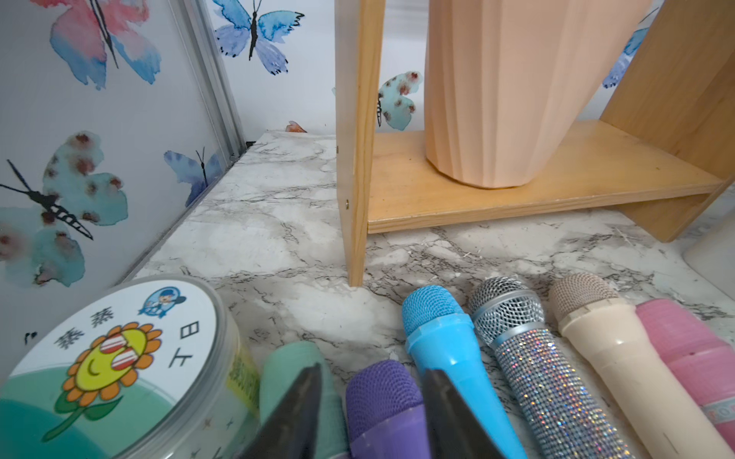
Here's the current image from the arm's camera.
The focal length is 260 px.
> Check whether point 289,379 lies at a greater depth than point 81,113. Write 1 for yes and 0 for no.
0
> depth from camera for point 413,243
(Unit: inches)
11.1 in
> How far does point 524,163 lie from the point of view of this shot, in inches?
7.7 in
